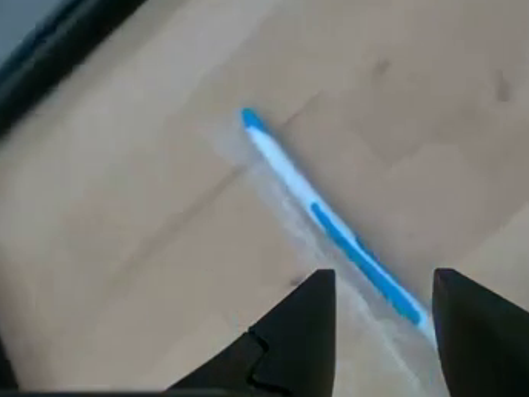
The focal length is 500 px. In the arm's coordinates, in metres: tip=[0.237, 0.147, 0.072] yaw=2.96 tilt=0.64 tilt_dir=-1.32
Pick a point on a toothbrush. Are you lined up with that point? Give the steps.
Toothbrush: at (408, 306)
Where the gripper would land if it went straight down: (428, 296)
Error right in the picture ≈ -0.008 m
Error up in the picture ≈ -0.004 m
Picture right, in the arm's axes = (cos(yaw), sin(yaw)) = (cos(2.96), sin(2.96)) = (-0.984, 0.181)
Picture up, in the arm's axes = (-sin(yaw), cos(yaw)) = (-0.181, -0.984)
Move = error right × picture right + error up × picture up = -0.008 × (-0.984, 0.181) + (-0.004) × (-0.181, -0.984) = (0.009, 0.002) m
Goal = tip + move = (0.237, 0.147) + (0.009, 0.002) = (0.246, 0.149) m
Length of the move = √(0.009² + 0.002²) = 0.009 m
Lined up (within 0.02 m)? 0.009 < 0.02, so yes
